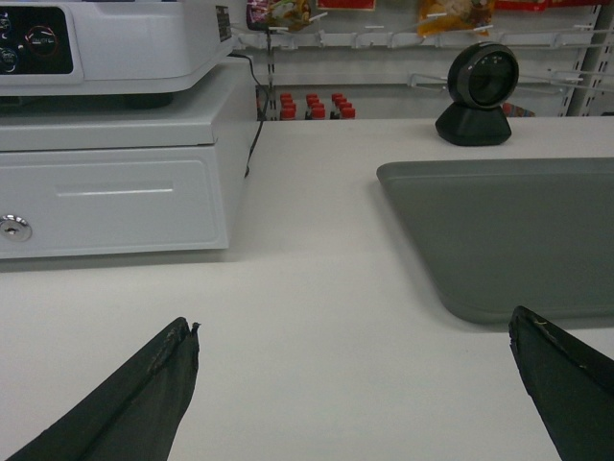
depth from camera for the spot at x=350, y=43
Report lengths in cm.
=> 110.1 centimeters.
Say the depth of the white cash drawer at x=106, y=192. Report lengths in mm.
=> 268 millimeters.
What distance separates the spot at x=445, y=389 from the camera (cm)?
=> 20.8 centimeters.
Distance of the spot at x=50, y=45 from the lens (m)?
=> 0.227 meters.
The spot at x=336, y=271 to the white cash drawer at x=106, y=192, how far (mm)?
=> 174 millimeters.
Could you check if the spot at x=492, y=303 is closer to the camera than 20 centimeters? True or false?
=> False.
